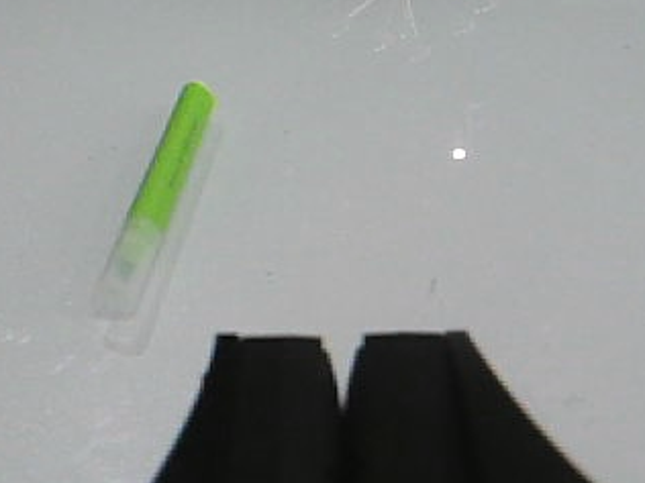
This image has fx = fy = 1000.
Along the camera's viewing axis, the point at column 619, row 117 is 0.422 m out.
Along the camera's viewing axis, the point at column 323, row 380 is 0.107 m out.
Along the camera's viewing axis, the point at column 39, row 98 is 0.464 m out.
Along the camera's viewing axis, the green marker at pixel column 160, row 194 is 0.381 m out.
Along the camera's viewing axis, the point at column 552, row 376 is 0.316 m out.
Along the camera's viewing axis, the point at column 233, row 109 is 0.447 m out.
